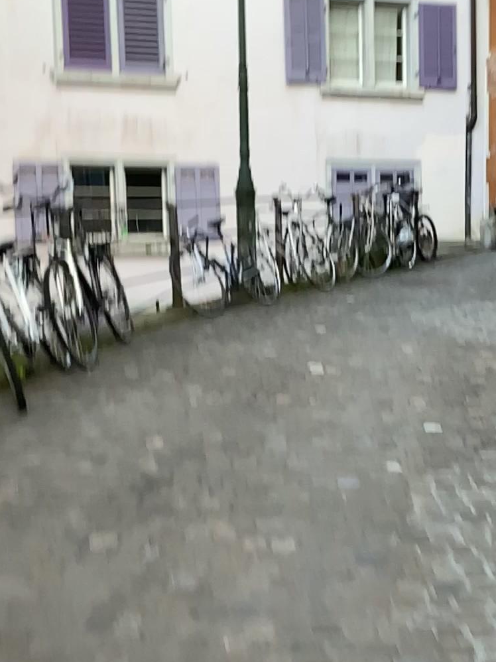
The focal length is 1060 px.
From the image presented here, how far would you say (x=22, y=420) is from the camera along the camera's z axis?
16.0ft

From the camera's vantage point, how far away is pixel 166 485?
402cm

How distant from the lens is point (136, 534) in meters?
3.53

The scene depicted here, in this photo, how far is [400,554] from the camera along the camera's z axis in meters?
3.36

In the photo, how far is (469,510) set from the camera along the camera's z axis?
12.3 feet

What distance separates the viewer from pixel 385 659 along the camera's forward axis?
270 centimetres

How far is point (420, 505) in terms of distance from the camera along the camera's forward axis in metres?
3.80

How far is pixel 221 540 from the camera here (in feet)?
11.4
